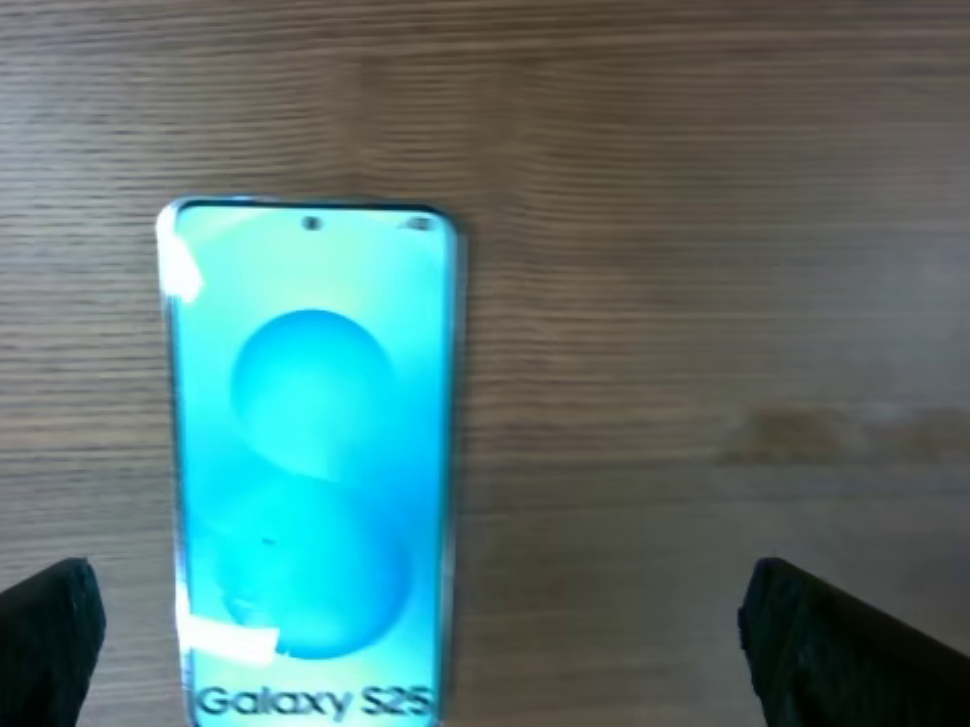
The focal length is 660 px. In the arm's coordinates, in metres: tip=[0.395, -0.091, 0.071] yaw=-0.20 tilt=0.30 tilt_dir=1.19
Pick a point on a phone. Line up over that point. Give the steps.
Phone: at (311, 286)
Spot straight below the gripper: (408, 445)
Offset right in the picture ≈ -0.023 m
Offset up in the picture ≈ 0.040 m
Picture right, in the arm's axes = (cos(yaw), sin(yaw)) = (cos(-0.20), sin(-0.20)) = (0.980, -0.199)
Picture up, in the arm's axes = (-sin(yaw), cos(yaw)) = (0.199, 0.980)
Move = offset right × picture right + offset up × picture up = -0.023 × (0.980, -0.199) + 0.040 × (0.199, 0.980) = (-0.015, 0.044) m
Goal = tip + move = (0.395, -0.091) + (-0.015, 0.044) = (0.380, -0.047) m
Distance to move = √((-0.015)² + 0.044²) = 0.046 m
Lined up to begin with (within 0.02 m)? 0.046 ≥ 0.02, so no
